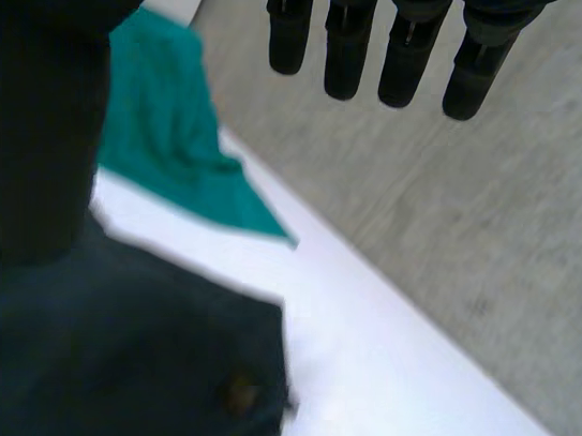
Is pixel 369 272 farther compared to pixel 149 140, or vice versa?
pixel 369 272

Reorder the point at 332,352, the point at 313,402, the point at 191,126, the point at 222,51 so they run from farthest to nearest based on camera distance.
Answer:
the point at 222,51, the point at 191,126, the point at 332,352, the point at 313,402

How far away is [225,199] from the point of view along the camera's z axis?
0.55 m

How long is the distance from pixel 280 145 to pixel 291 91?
10.0 cm

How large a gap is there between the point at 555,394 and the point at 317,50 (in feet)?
2.14

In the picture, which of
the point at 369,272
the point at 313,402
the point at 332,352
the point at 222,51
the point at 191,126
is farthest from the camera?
the point at 222,51

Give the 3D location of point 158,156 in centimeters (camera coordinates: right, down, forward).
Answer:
(-16.0, -7.4, 50.4)

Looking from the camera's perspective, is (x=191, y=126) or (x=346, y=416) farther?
(x=191, y=126)

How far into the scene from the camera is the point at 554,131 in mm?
583

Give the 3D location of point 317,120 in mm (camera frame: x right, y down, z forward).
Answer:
(48, -175, 765)

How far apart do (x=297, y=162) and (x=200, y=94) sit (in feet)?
0.86

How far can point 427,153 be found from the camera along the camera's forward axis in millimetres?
670

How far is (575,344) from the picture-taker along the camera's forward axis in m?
0.58

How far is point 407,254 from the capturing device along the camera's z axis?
0.69 metres

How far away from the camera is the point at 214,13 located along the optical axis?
0.88 meters

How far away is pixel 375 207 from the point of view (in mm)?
716

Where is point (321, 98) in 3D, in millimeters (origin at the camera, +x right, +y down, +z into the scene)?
(53, -214, 760)

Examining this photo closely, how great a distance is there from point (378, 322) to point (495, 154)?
0.30 m

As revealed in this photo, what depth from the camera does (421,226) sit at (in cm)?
67.8

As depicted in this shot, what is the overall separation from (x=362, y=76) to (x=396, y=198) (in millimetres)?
212

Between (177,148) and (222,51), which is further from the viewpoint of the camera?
(222,51)

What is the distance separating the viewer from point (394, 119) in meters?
0.69

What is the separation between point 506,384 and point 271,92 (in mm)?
628
